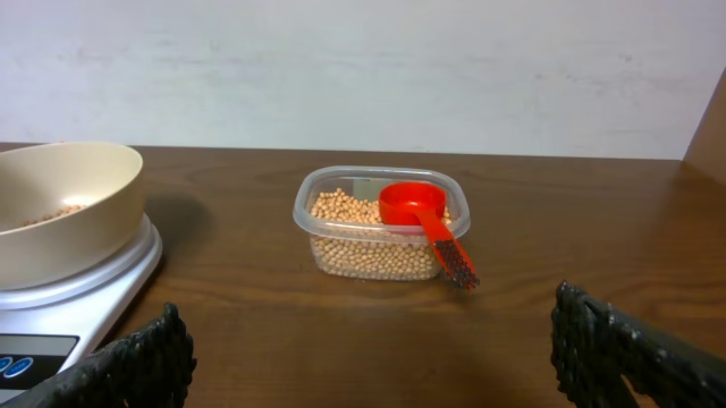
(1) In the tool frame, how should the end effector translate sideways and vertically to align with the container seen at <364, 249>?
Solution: 0.3 cm right and 10.1 cm down
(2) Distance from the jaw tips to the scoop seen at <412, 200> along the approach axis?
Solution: 27.1 cm
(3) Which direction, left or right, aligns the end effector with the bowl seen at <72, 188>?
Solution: left
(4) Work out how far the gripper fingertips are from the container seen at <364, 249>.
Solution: 22.9 cm
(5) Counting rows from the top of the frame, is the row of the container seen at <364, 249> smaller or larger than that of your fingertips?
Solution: smaller
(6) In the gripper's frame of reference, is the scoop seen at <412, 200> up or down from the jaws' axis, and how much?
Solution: 8.2 cm down
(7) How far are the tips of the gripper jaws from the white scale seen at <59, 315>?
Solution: 30.0 cm
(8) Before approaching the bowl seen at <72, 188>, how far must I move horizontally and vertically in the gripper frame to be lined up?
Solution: 29.5 cm left and 7.0 cm down
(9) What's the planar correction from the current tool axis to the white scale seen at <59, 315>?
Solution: 23.2 cm left and 12.5 cm down
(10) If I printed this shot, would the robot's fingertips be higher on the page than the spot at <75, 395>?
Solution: yes
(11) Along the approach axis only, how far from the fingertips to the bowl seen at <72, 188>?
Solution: 26.9 cm
